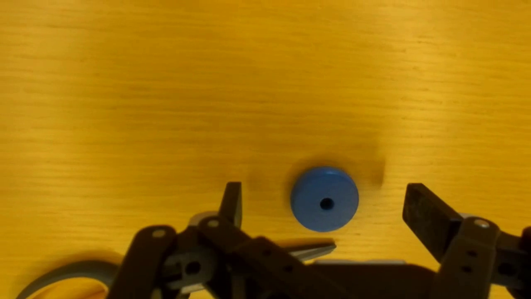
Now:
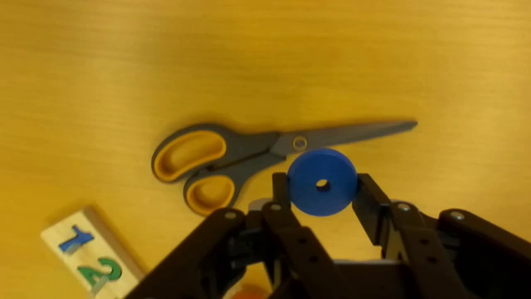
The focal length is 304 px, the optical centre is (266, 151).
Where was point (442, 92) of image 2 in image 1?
[357, 213]
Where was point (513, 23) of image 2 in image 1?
[422, 145]
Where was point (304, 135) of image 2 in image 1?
hidden
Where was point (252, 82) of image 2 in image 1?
[134, 212]
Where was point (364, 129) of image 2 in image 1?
hidden
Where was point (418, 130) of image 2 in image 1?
[335, 251]
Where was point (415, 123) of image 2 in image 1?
[330, 247]
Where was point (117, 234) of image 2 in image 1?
out of view
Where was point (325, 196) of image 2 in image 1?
moved
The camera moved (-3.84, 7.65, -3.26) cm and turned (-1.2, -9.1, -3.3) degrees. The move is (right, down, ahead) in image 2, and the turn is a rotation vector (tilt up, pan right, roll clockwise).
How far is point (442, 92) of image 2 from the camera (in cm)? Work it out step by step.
In image 1: (357, 213)
Lens distortion: small
Corrected for the turn = (357, 213) rotated by (1.2, 9.1, 3.3) degrees = (408, 217)
Disparity in y = 217 - 92 = 125 px
Pixels from centre = 217 - 151 = 66 px
Depth = (focal length * move down - pixels from centre * move ahead) / disparity = (304 * 7.65 - 66 * (-3.26)) / 125 = (2325.6 - (-215.16)) / 125 = 2540.76 / 125 = 20.3 cm
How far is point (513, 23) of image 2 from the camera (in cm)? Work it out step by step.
In image 1: (422, 145)
Lens distortion: small
Corrected for the turn = (422, 145) rotated by (1.2, 9.1, 3.3) degrees = (489, 149)
Disparity in y = 149 - 23 = 126 px
Pixels from centre = 149 - 151 = -2 px
Depth = (focal length * move down - pixels from centre * move ahead) / disparity = (304 * 7.65 - (-2) * (-3.26)) / 126 = (2325.6 - 6.52) / 126 = 2319.08 / 126 = 18.4 cm
